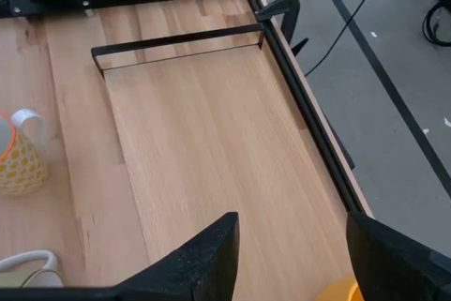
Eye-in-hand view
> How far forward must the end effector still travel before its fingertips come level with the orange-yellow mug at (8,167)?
0.237 meters
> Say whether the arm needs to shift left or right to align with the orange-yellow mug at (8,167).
left
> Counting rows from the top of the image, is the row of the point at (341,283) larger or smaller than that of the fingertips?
larger
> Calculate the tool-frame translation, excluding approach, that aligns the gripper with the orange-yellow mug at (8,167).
left 0.314 meters, down 0.064 meters
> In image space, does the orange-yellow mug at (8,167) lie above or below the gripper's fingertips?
above
